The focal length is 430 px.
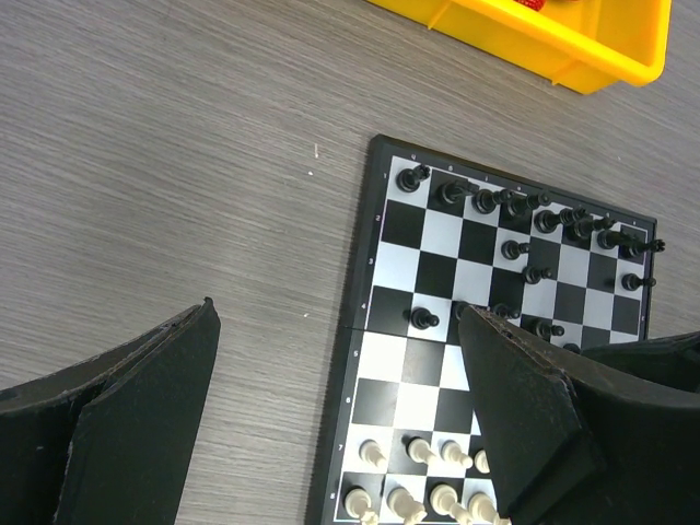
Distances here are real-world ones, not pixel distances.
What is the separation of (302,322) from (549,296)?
0.652 feet

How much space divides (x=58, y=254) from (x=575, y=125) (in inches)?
16.47

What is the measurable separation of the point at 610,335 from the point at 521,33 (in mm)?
255

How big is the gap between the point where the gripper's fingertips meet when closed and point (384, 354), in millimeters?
157

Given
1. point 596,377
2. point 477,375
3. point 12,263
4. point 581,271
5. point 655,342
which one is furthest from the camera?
point 581,271

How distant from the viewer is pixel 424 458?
0.284 metres

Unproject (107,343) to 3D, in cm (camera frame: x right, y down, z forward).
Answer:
(-14.9, 4.8, 26.1)

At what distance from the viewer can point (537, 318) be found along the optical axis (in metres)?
0.338

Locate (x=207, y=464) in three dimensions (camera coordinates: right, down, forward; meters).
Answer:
(-0.092, 0.128, 0.274)

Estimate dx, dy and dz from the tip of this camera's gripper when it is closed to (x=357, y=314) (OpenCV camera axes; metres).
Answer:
(0.008, 0.016, 0.145)

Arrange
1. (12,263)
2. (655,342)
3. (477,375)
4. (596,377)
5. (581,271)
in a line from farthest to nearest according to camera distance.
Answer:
(581,271), (655,342), (12,263), (477,375), (596,377)

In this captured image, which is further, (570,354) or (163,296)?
(163,296)

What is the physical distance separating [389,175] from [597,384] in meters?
0.246

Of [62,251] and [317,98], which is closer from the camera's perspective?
[62,251]

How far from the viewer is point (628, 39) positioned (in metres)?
0.360

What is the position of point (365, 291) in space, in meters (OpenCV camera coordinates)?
(0.010, 0.018, 0.297)

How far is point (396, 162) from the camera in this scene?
311mm

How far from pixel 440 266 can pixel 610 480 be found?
250mm

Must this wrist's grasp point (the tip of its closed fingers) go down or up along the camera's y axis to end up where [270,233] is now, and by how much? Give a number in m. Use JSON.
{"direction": "up", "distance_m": 0.040}

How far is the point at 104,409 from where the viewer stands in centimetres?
7.7

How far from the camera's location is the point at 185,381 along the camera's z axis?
117 millimetres

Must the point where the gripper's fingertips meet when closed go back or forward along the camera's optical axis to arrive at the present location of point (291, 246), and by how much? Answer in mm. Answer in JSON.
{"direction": "forward", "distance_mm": 150}

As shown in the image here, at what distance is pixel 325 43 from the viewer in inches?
12.49

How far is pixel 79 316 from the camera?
0.845ft

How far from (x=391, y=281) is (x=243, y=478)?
164 millimetres

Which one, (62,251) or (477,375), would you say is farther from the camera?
(62,251)

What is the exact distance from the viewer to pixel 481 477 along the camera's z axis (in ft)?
1.031
